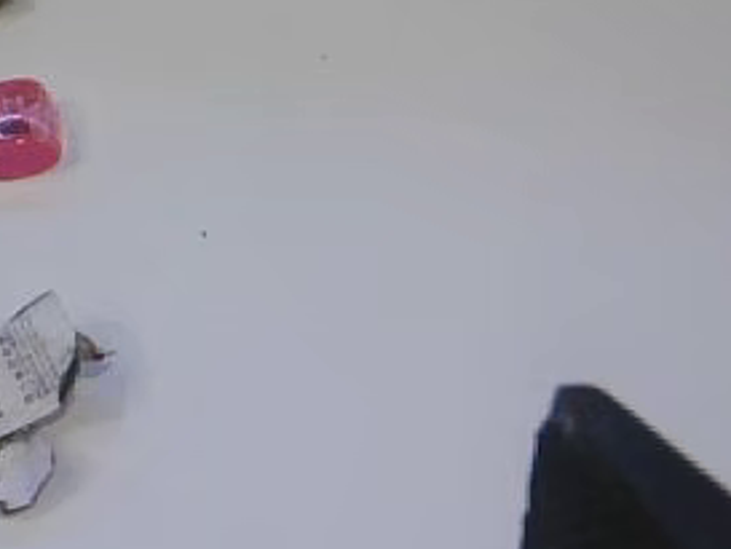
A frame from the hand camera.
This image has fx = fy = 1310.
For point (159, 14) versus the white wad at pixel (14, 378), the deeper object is point (159, 14).
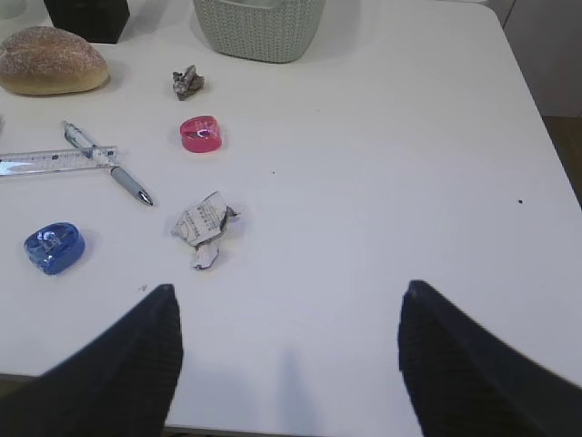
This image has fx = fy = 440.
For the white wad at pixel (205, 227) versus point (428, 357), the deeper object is the white wad at pixel (205, 227).
